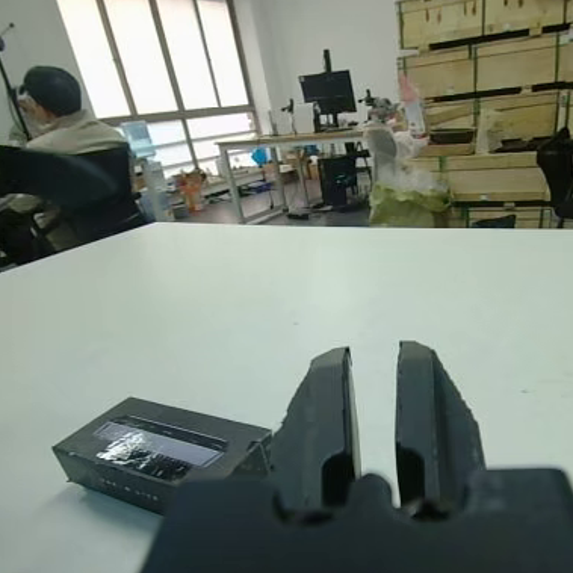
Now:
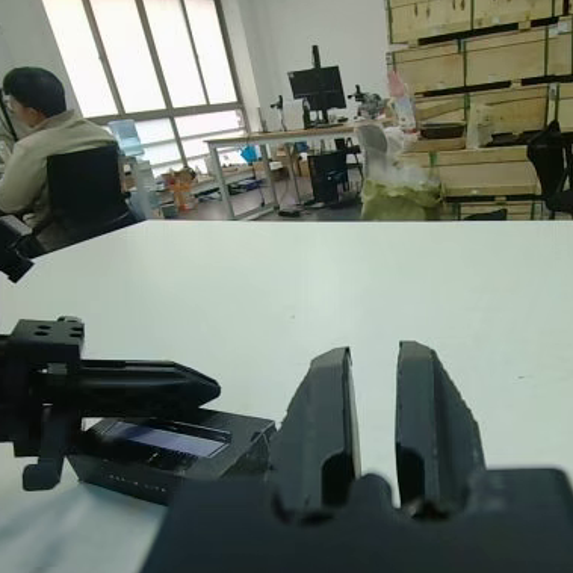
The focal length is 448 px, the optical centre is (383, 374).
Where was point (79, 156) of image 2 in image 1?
[91, 156]
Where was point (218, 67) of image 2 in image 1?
[230, 70]
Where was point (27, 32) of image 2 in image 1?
[43, 33]
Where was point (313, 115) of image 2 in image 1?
[324, 119]
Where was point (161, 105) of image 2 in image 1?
[173, 106]
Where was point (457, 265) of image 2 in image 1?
[463, 272]
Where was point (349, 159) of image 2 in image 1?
[359, 163]
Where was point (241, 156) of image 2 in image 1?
[251, 158]
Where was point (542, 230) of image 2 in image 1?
[550, 238]
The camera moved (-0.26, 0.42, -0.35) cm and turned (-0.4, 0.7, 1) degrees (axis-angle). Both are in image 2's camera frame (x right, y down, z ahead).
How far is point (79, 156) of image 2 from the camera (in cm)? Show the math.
In image 1: (91, 156)
Lens distortion: small
Corrected for the turn = (91, 156) rotated by (0.4, -0.7, -1) degrees = (78, 156)
Shift in x = 78 − 79 = -1 px, too small to triangulate
Estimated depth ≈ 183.8 cm
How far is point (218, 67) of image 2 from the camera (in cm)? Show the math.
In image 1: (230, 70)
Lens distortion: small
Corrected for the turn = (230, 70) rotated by (0.4, -0.7, -1) degrees = (218, 67)
Shift in x = 218 − 218 = 0 px, too small to triangulate
Estimated depth ≈ 454.3 cm
